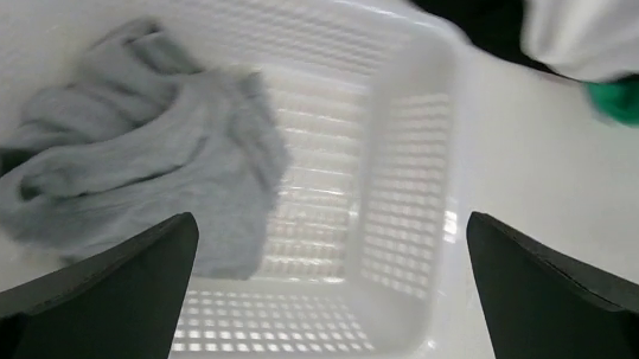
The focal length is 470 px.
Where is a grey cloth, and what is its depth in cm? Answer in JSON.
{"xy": [152, 138], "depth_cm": 28.2}
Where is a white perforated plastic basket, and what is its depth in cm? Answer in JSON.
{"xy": [339, 303], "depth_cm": 39.6}
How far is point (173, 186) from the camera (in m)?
0.303
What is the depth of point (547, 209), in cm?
51.7
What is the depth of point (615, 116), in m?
0.529
